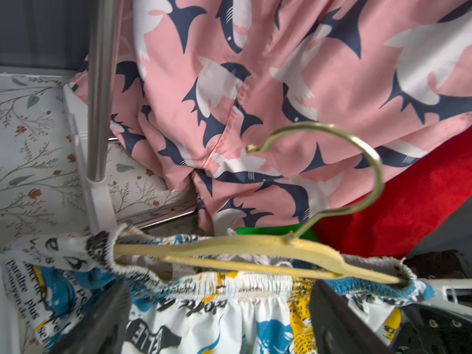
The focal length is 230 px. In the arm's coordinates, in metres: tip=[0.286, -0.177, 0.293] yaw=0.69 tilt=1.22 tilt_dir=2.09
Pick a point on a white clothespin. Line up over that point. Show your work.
White clothespin: pixel (441, 285)
Going straight down, the gripper lands at: (148, 334)
Error right in the image ≈ 0.240 m
Error up in the image ≈ 0.034 m
Image right, in the arm's axes = (cos(yaw), sin(yaw)) = (cos(0.69), sin(0.69)) = (0.771, 0.637)
Image up, in the arm's axes = (-sin(yaw), cos(yaw)) = (-0.637, 0.771)
Move = error right · image right + error up · image up = 0.240 · (0.771, 0.637) + 0.034 · (-0.637, 0.771) = (0.163, 0.179) m
Target = tip + move = (0.286, -0.177) + (0.163, 0.179) = (0.449, 0.002) m
Length of the move = √(0.163² + 0.179²) = 0.242 m
Lined up already (within 0.02 m)? 0.242 ≥ 0.02, so no
